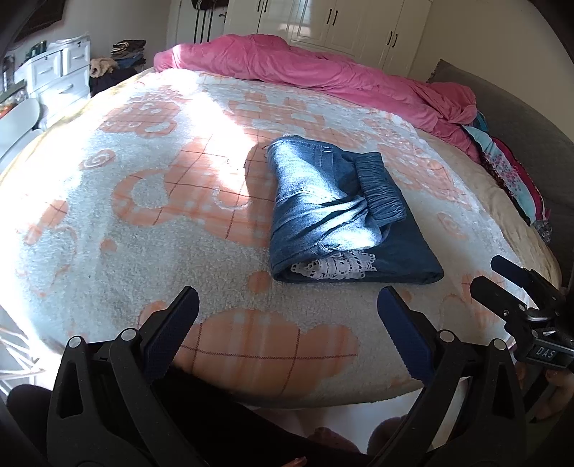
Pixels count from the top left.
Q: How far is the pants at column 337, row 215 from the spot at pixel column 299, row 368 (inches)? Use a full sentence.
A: The segment joining the pants at column 337, row 215 and the spot at pixel column 299, row 368 has a length of 4.9 in.
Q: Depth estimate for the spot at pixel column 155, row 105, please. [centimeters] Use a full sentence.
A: The distance between the lens and the spot at pixel column 155, row 105 is 38.5 cm.
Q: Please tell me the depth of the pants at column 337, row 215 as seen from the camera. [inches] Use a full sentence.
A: The camera is separated from the pants at column 337, row 215 by 6.7 in.
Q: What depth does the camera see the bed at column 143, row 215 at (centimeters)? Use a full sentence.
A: The camera is separated from the bed at column 143, row 215 by 19.1 cm.
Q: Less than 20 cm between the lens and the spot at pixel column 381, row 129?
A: nope
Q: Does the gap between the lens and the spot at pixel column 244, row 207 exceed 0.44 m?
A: nope
